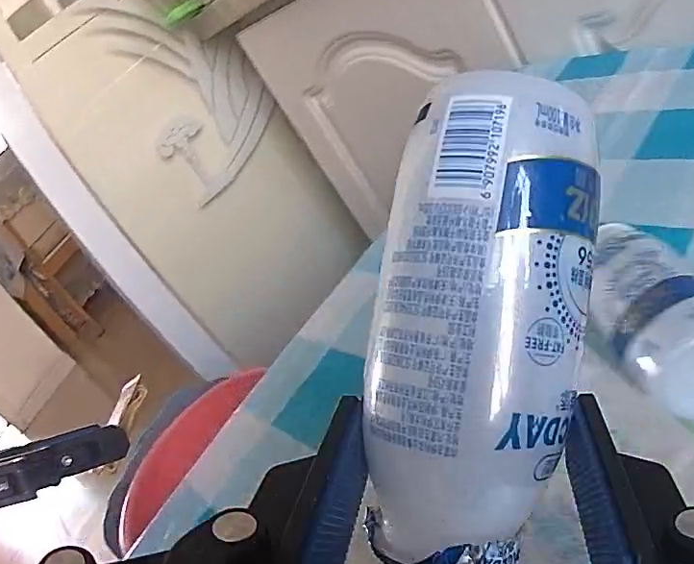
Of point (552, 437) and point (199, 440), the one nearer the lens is point (552, 437).
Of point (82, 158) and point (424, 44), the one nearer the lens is point (424, 44).
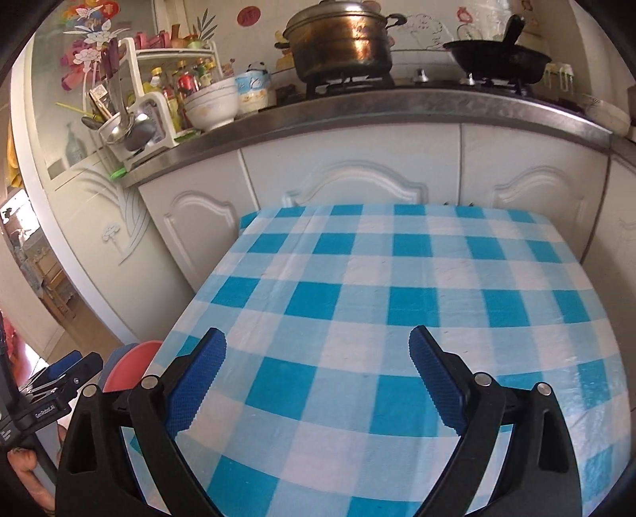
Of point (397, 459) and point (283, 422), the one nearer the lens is point (397, 459).
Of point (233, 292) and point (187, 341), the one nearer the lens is point (187, 341).
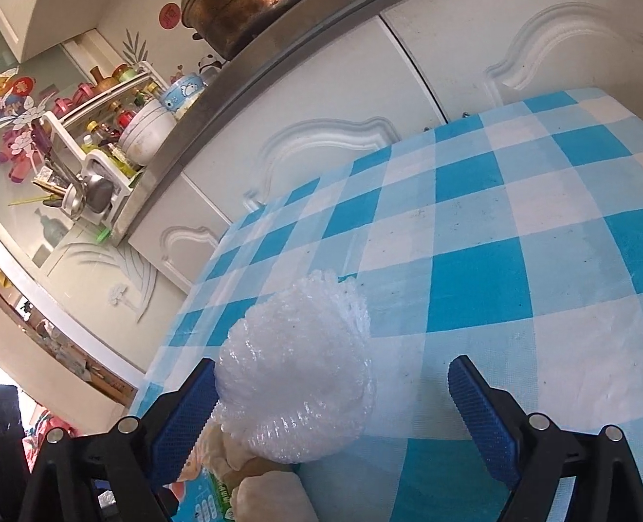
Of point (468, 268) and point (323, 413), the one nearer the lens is point (323, 413).
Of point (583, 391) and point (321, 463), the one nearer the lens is point (583, 391).
